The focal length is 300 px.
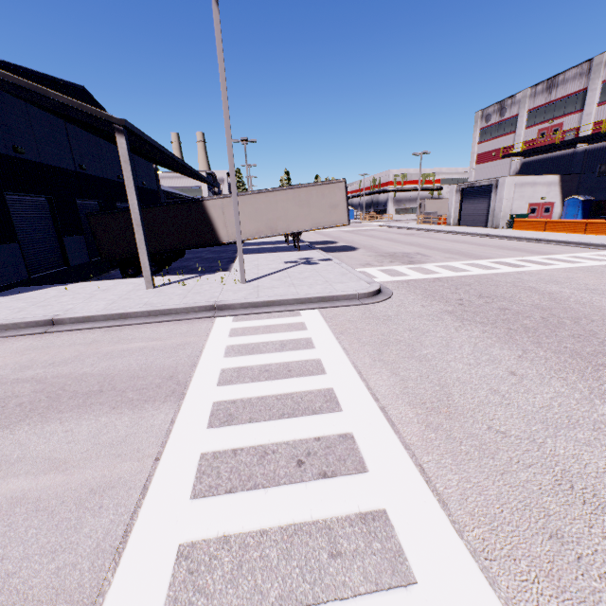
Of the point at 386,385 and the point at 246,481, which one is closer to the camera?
the point at 246,481

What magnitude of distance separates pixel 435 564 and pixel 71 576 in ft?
9.53

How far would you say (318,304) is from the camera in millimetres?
9031

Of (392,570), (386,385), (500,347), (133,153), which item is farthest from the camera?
(133,153)

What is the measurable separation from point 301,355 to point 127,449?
321 centimetres

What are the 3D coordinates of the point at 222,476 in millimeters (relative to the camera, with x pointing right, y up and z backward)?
(-872, -1893, -3301)

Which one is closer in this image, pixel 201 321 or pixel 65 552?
pixel 65 552

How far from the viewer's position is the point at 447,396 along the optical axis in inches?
178

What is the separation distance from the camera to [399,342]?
641 cm

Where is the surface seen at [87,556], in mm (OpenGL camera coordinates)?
(-1825, -2145, -2566)

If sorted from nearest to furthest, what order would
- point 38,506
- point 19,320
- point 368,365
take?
point 38,506
point 368,365
point 19,320

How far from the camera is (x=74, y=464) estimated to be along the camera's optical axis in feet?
11.6

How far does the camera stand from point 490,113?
40562 mm

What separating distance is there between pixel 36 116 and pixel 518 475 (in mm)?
21402

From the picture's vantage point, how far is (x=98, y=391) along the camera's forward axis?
504cm

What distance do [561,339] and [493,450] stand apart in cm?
422

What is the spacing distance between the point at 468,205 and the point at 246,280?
33185mm

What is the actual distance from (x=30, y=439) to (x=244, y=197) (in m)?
16.4

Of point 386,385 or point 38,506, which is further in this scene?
point 386,385

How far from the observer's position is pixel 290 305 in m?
9.06

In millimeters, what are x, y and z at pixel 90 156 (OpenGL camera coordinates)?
(-13187, 9075, -18797)

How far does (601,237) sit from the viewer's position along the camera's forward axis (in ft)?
66.7

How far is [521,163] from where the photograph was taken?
36.5 meters
